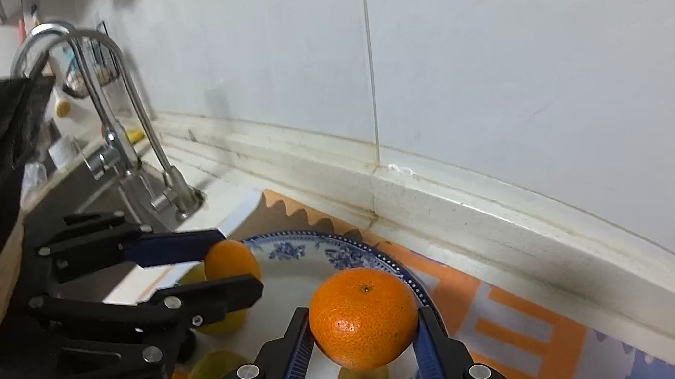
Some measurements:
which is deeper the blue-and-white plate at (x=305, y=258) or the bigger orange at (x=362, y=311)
The blue-and-white plate is deeper.
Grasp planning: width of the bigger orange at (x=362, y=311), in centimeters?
Looks like 4.0 centimeters.
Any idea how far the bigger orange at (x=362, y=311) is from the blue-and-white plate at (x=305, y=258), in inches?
5.0 inches
